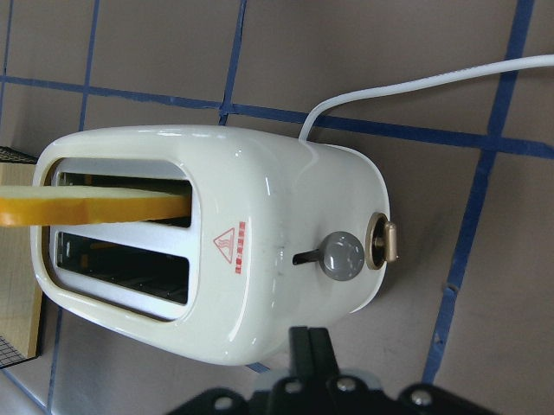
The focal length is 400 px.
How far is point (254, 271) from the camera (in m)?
0.186
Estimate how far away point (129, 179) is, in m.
0.255
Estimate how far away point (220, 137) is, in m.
0.204
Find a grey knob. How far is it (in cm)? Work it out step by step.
Location: (344, 257)
Opposite edges: (324, 271), (340, 231)
Apparent size = √((340 - 324)² + (271 - 231)²) = 43 px
Real size ≈ 2.1 cm
Distance from the camera = focal length × real size / apparent size = 400 × 2.1 / 43 = 19.5 cm
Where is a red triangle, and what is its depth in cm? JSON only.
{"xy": [227, 243], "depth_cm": 19.4}
